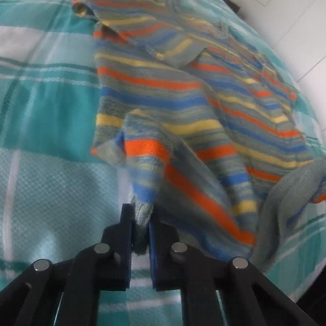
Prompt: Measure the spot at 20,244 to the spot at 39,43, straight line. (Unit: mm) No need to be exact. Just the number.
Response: 193

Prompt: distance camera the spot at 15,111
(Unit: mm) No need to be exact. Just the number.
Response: 115

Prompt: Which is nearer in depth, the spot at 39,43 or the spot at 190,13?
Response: spot at 39,43

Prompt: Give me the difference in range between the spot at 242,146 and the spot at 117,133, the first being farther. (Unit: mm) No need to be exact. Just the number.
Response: 69

